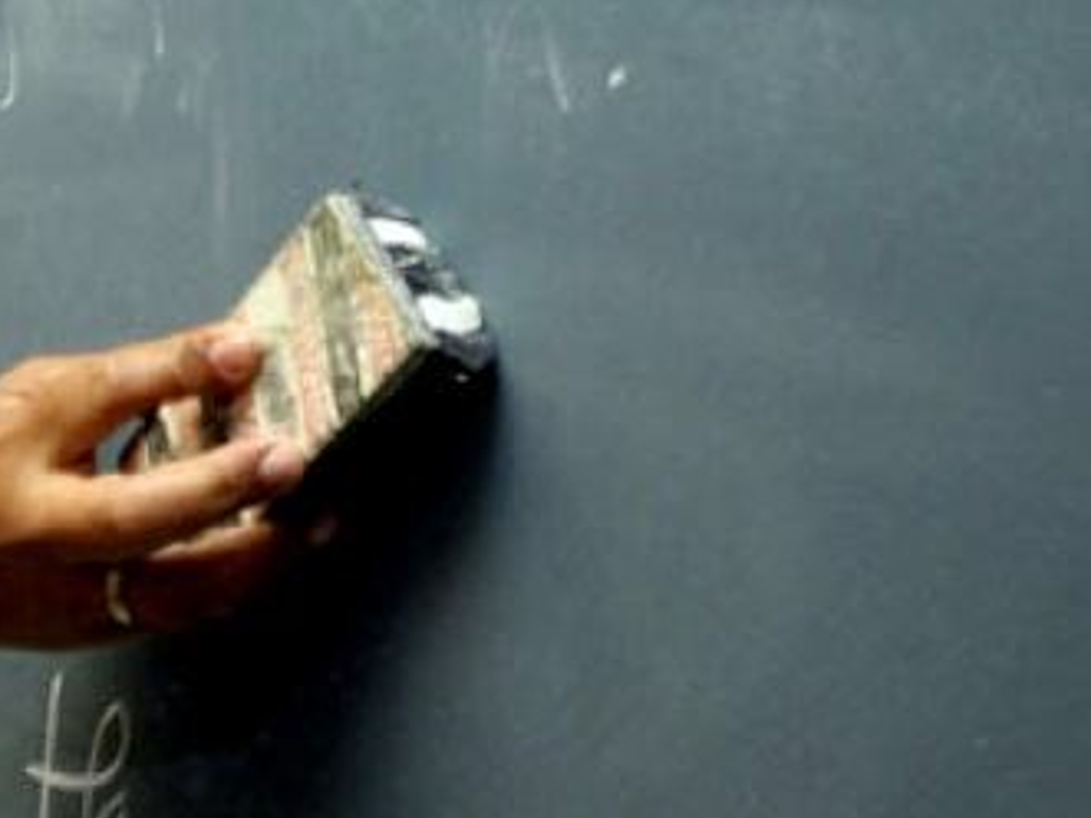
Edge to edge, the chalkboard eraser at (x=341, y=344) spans 5.8 cm.
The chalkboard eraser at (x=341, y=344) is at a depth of 65.8 cm.
